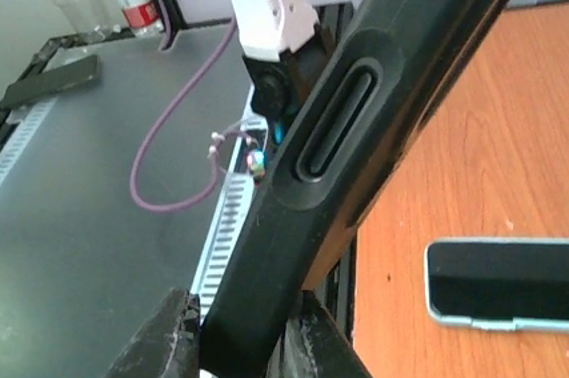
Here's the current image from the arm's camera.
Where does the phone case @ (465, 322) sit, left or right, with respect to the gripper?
right

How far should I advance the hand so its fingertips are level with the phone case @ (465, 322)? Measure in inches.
8.8 in

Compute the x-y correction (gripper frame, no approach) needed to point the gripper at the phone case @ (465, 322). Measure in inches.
right: 6.9 in; down: 9.7 in

